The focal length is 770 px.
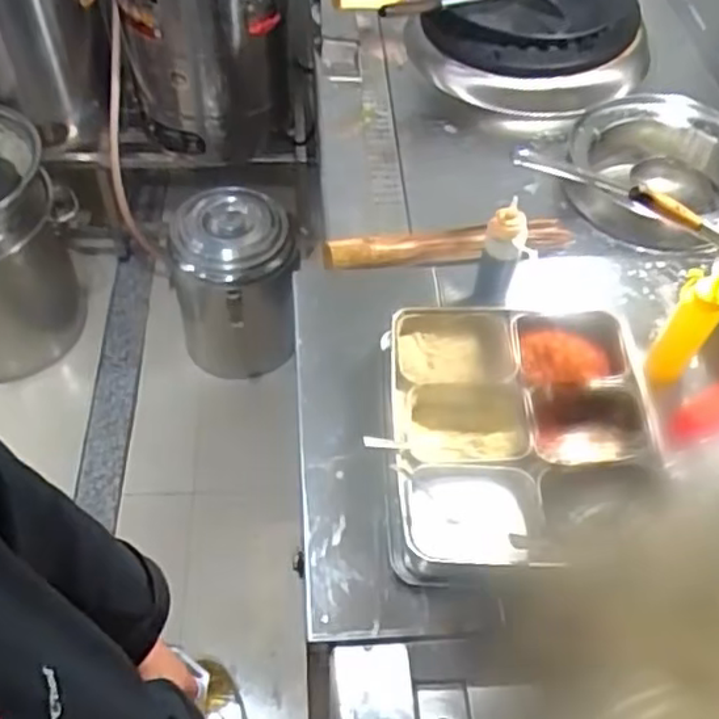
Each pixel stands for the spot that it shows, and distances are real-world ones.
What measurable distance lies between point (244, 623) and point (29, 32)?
1267 mm

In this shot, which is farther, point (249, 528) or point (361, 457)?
point (249, 528)

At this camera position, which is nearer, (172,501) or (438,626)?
(438,626)

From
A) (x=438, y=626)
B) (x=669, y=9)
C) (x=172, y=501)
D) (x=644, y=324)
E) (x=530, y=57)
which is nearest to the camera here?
(x=438, y=626)

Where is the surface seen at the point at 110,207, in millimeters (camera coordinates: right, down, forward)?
(-579, -353, 1792)

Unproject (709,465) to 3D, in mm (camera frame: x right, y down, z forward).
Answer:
(462, 139, 1016)

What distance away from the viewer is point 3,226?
1.497 m

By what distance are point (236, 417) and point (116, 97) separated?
757 mm

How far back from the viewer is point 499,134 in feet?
4.282

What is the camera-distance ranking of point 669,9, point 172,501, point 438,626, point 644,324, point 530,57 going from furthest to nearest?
1. point 172,501
2. point 669,9
3. point 530,57
4. point 644,324
5. point 438,626

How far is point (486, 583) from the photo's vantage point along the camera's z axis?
769 millimetres

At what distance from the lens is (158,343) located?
70.83 inches

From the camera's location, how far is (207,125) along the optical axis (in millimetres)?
1615

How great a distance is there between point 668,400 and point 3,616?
2.991 ft

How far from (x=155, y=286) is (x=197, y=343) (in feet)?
0.827

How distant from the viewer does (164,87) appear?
5.115 feet

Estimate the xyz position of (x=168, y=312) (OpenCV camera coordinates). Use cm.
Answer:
(-45.3, -11.0, 182.4)

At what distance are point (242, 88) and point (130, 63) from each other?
0.232 m

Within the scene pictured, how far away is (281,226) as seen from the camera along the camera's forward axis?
1609 millimetres

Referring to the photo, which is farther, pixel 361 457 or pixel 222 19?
pixel 222 19

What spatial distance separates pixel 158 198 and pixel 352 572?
1579mm

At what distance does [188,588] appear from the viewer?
159.9 cm

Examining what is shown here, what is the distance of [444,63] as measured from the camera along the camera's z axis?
4.303ft
